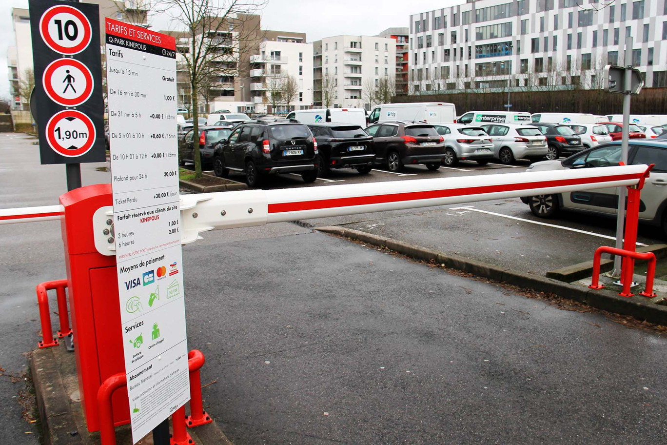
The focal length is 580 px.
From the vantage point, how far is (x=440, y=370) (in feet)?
13.9

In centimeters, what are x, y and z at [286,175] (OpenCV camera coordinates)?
(-156, -154, 1909)

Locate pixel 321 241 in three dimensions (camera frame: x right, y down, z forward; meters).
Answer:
(-0.19, 0.30, 8.87)

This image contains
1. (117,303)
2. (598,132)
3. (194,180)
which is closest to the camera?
(117,303)

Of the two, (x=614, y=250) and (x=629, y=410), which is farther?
(x=614, y=250)

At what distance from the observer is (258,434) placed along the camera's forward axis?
11.1 feet

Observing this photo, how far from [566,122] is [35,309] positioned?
3427 cm

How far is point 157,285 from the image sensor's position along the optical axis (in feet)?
7.70

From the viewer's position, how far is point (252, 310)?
562cm

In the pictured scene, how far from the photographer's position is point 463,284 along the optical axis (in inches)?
256

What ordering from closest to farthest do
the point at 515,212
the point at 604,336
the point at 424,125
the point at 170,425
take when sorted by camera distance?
the point at 170,425, the point at 604,336, the point at 515,212, the point at 424,125

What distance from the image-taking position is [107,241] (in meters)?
2.47

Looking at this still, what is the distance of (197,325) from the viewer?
525 centimetres

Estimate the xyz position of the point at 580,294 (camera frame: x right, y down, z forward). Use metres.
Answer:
(2.48, 0.73, 5.79)

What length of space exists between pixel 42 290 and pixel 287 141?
11.5 m

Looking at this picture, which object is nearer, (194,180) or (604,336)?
(604,336)

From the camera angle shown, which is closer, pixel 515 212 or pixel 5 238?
pixel 5 238

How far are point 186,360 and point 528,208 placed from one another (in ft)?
34.4

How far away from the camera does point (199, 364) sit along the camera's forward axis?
2943 millimetres

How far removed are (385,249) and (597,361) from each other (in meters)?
4.10

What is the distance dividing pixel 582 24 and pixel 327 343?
8277 centimetres

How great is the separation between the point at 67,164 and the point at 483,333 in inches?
145

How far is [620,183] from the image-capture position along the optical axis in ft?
17.1
